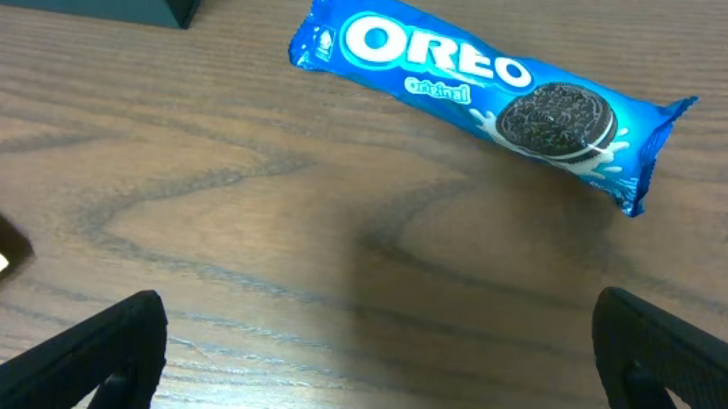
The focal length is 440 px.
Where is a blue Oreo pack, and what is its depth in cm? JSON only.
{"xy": [568, 122], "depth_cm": 18.5}
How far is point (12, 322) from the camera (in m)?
0.192
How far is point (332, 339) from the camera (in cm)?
18.9
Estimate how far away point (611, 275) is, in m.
0.200
